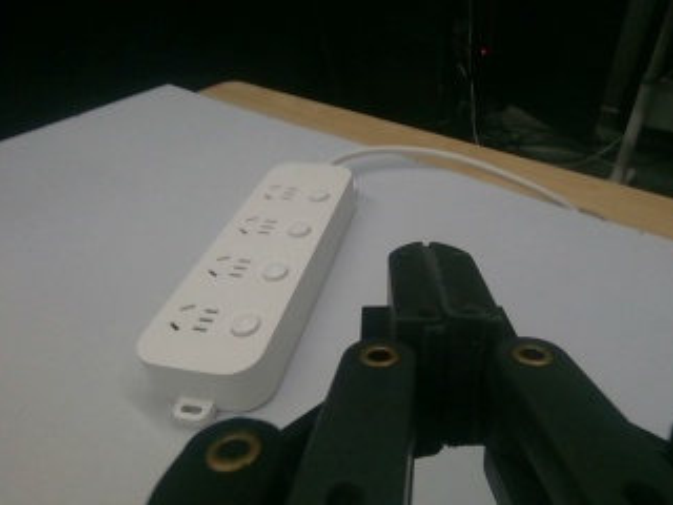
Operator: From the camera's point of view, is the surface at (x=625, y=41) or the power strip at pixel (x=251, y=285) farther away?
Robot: The surface at (x=625, y=41)
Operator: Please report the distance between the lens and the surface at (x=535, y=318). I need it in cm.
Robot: 27.0 cm
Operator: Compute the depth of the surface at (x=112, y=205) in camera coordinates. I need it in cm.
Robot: 40.7 cm
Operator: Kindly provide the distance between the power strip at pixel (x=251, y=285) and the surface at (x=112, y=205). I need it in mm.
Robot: 208 mm
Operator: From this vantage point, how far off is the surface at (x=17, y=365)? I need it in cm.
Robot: 27.4 cm
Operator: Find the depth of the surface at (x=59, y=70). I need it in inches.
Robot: 29.3 in
